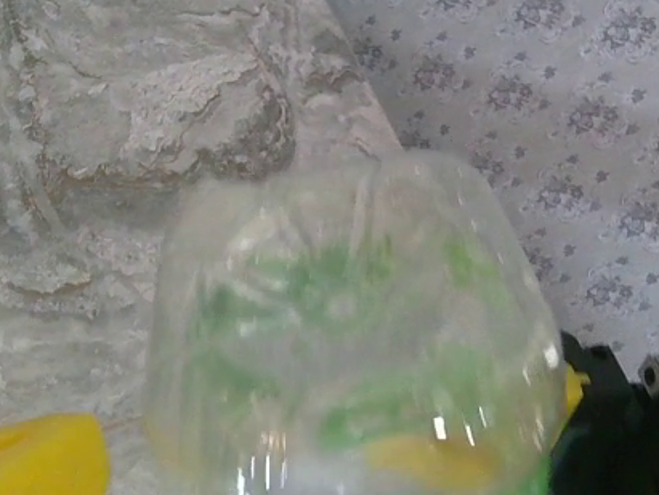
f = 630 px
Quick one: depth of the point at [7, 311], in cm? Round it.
31 cm.
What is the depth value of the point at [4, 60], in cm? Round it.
35 cm.
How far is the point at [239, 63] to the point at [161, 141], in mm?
116 mm.
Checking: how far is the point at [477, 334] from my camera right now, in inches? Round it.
5 in.
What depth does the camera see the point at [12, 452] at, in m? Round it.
0.08 m.
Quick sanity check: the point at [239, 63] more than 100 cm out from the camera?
No.
